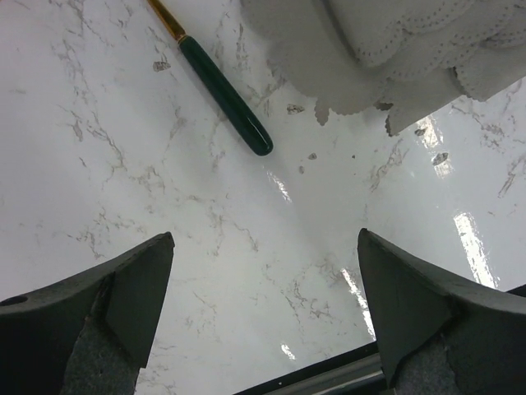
Left or right: where is the handle @ (242, 117) relative to the jaws?
left
Measured only along the gripper's pointing direction, how far away from the fingertips is the handle @ (242, 117) in centimeters? Just the number.
8.3
